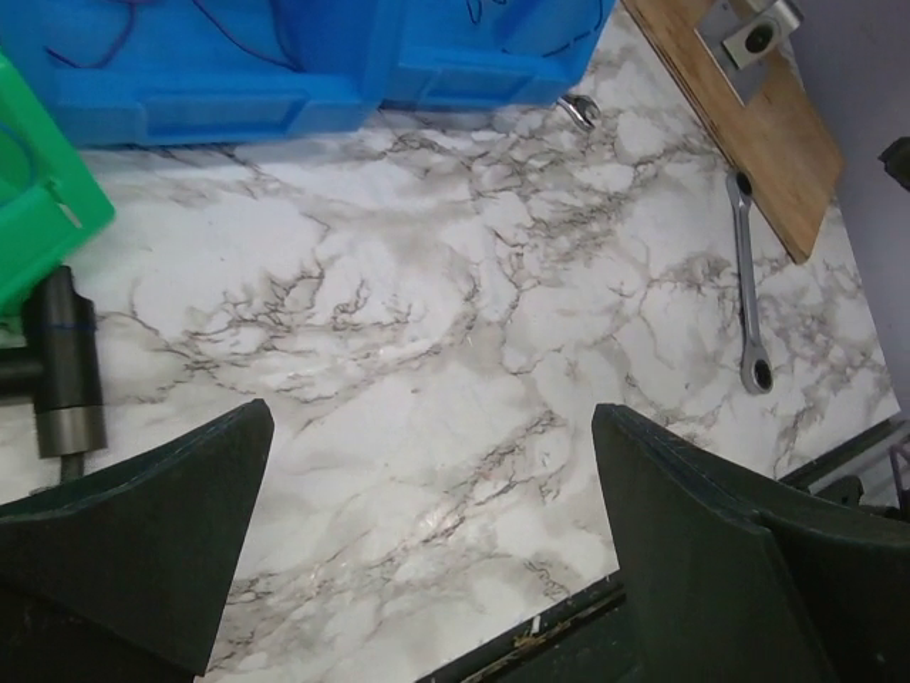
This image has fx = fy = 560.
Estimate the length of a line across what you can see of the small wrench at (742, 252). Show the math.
Actual span ≈ 22.6 cm
Endpoints: (734, 171), (758, 393)
Apparent span = √((758 - 734)² + (393 - 171)²) = 223 px
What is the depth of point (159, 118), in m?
0.24
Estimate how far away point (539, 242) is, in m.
0.40
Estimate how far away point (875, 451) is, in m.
0.63
